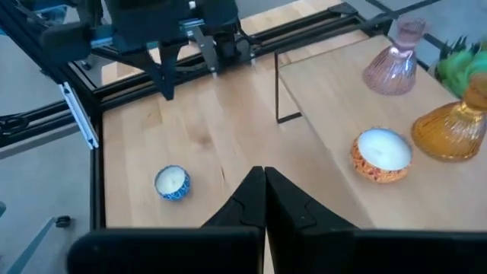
1. How wide is the low blue-rimmed holder seen at (173, 181) from the gripper's point of view?
Around 0.064 metres, I'd say.
2. The low blue-rimmed holder seen at (173, 181) and the blue-patterned holder seen at (175, 196): distance?
Around 0.027 metres, point to point.
3. Tell me the distance from the camera to the orange-patterned cream holder seen at (381, 152).
About 0.269 metres from the camera.
4. What distance is the blue-patterned holder seen at (175, 196) from the camera at?
Looks like 0.436 metres.
